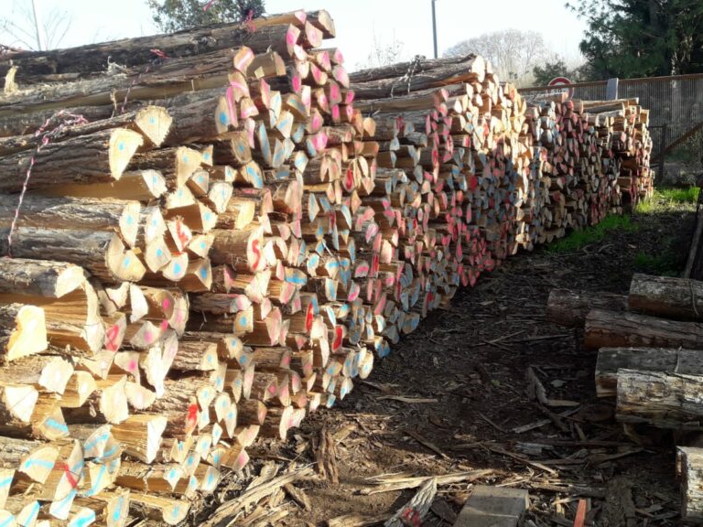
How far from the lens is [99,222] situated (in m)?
2.77

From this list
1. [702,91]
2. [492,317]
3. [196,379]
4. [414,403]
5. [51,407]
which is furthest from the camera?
[702,91]

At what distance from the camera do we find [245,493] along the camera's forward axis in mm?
3494

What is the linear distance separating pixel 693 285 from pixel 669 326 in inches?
19.4

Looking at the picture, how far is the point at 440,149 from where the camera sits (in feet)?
19.2

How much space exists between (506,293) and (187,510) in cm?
424

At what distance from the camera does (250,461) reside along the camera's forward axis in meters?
3.85

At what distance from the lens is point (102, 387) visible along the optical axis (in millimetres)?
2794

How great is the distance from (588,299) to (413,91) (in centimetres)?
247

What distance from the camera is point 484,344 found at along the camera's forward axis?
5470 mm

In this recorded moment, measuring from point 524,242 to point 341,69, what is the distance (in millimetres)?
4086

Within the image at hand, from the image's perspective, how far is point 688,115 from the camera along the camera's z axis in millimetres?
14821

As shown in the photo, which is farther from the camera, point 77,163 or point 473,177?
point 473,177

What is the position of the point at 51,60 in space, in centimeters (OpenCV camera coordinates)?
(-231, -156, 524)

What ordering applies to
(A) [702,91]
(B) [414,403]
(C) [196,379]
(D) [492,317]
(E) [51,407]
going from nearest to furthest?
(E) [51,407] → (C) [196,379] → (B) [414,403] → (D) [492,317] → (A) [702,91]

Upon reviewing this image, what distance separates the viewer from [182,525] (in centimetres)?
330

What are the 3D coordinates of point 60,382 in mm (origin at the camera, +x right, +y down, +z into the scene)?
(-1076, 442, 2517)

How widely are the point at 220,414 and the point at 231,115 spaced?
60.2 inches

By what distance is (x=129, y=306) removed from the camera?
2.96 meters

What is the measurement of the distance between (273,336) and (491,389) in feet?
5.68

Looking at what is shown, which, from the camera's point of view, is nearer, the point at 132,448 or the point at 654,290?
the point at 132,448

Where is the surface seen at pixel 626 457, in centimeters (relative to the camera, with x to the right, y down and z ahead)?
(152, 107, 371)

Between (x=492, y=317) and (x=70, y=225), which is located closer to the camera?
(x=70, y=225)
